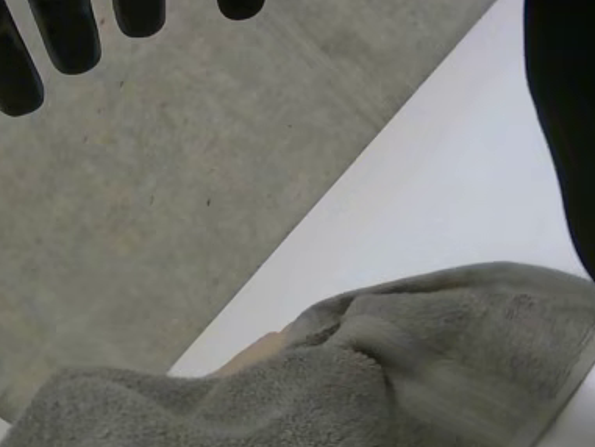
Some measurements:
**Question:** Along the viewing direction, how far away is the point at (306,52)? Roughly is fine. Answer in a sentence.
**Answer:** The depth is 72cm.

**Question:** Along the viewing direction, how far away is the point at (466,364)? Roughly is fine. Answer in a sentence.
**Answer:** The depth is 34cm.

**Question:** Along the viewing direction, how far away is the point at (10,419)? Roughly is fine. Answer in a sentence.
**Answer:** The depth is 71cm.

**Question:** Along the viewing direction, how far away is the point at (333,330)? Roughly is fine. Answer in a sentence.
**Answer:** The depth is 37cm.

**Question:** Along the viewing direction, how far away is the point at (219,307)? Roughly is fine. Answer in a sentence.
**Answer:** The depth is 75cm.

